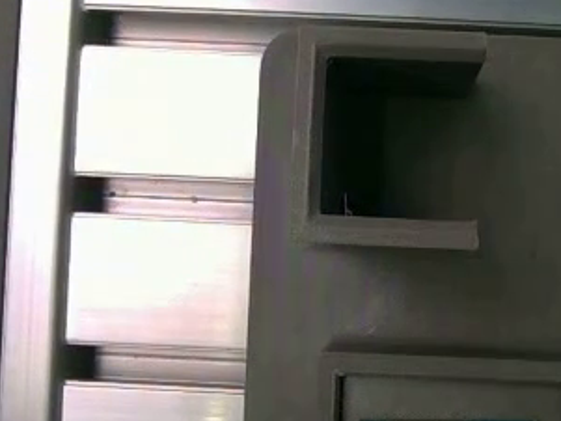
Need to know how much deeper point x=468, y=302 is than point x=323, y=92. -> Looks like 32 millimetres.
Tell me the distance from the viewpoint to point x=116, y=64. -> Point x=116, y=64 sits about 184 millimetres away.
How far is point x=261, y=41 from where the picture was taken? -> The camera is 180 millimetres from point x=261, y=41.
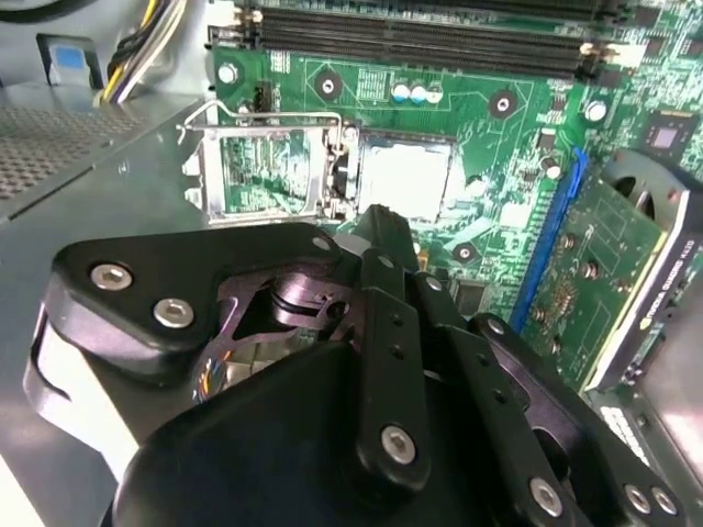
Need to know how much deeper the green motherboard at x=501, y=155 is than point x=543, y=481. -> Looks like 129 millimetres.
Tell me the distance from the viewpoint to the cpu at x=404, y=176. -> The cpu at x=404, y=176 sits about 200 millimetres away.
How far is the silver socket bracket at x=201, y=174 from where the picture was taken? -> The camera is 181 millimetres from the silver socket bracket at x=201, y=174.
